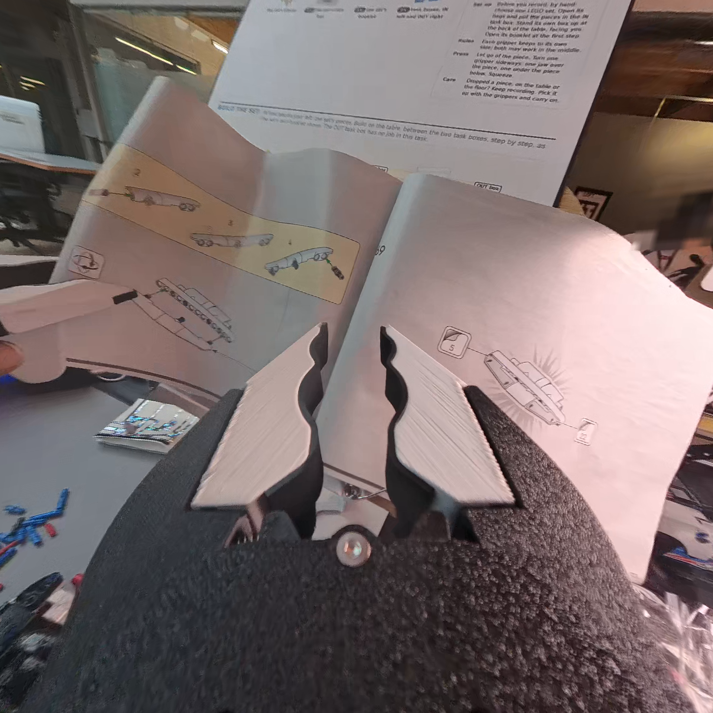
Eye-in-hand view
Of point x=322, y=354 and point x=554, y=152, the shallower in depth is point x=322, y=354.
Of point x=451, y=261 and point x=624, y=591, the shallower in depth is point x=624, y=591.
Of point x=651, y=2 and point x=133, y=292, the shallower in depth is point x=133, y=292.
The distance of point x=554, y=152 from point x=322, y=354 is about 18.0 cm.
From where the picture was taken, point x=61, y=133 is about 434.3 cm away.
